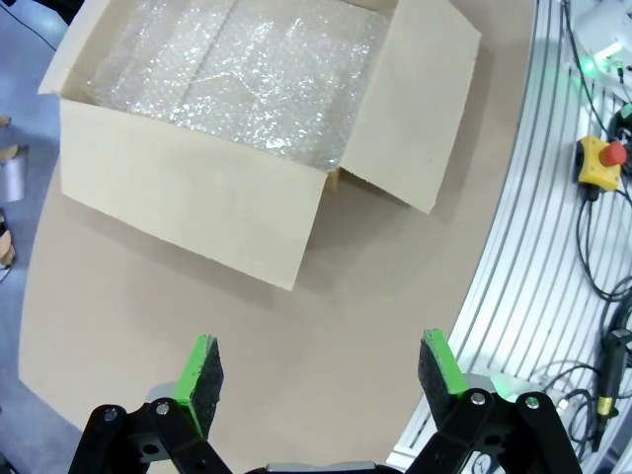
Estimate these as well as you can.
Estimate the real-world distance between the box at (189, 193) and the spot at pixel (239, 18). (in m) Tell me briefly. Roughly 0.262 m in a straight line.
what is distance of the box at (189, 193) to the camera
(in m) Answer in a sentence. Its depth is about 0.342 m.
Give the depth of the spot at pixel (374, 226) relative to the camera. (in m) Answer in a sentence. I'd estimate 0.402 m.
